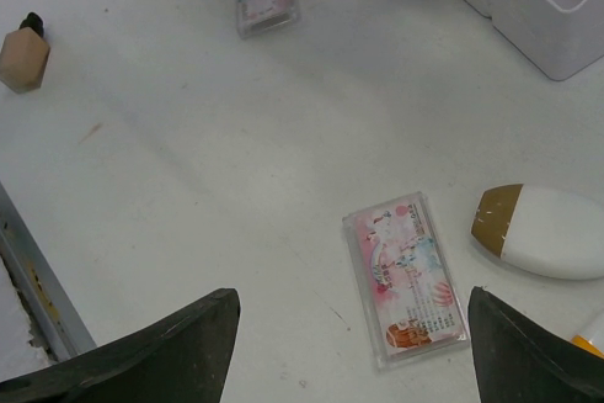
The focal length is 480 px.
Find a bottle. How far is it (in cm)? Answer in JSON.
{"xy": [20, 54], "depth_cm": 53.4}
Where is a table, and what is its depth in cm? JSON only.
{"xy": [201, 180], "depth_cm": 42.8}
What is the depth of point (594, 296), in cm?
30.7
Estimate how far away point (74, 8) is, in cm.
59.5
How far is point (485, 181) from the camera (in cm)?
35.9
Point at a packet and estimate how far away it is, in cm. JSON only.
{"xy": [404, 276], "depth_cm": 32.9}
